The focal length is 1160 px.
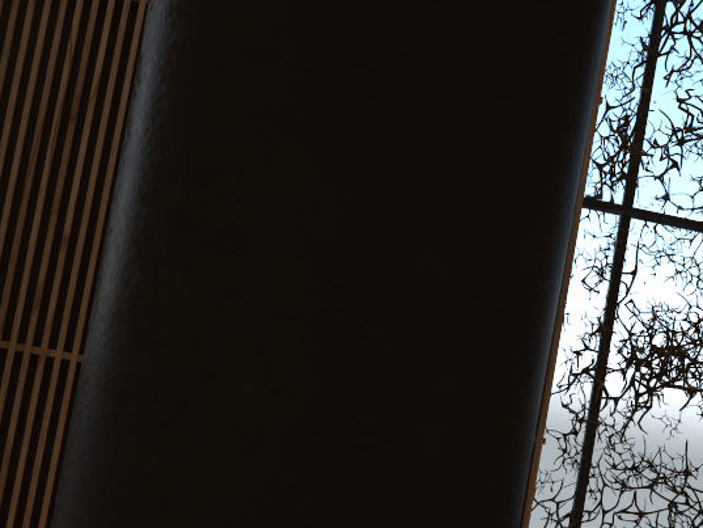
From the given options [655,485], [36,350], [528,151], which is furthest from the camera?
[655,485]

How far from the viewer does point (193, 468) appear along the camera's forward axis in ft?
2.00

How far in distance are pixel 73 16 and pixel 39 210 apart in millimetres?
1029

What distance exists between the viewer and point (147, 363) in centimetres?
64

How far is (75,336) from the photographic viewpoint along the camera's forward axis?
19.8 ft

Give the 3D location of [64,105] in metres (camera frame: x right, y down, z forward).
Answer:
(-1.50, -0.82, 6.14)

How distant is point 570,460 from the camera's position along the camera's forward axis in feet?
22.2

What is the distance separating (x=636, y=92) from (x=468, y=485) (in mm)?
6714

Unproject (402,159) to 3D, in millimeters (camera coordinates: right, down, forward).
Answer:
(27, -56, 626)

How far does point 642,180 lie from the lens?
23.0ft

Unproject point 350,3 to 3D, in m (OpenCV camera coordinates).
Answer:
(0.00, -0.14, 0.63)

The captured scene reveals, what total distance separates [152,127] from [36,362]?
5.55 meters

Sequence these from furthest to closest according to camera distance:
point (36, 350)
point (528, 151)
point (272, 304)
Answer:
point (36, 350) > point (528, 151) > point (272, 304)

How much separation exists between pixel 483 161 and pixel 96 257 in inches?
219

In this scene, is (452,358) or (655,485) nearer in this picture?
(452,358)

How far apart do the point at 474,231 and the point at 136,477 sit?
228 millimetres

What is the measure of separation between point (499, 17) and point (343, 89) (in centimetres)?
10

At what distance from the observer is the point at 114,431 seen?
64 centimetres

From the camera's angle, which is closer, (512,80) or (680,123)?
(512,80)

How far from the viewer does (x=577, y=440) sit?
6.79 meters

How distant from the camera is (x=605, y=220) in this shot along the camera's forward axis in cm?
694

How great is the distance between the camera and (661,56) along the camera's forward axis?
7.09 meters

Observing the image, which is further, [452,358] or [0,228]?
[0,228]
